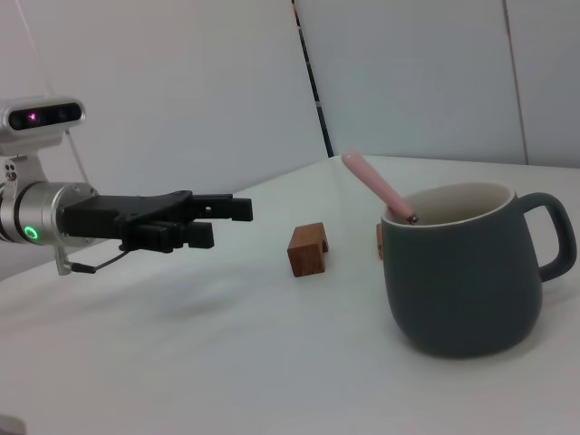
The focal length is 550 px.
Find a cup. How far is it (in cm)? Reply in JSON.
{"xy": [464, 275], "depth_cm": 30.8}
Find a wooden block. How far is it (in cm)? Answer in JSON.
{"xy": [309, 242], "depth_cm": 49.9}
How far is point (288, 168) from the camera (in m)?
0.96
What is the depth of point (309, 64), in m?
0.94
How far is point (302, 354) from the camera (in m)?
0.38
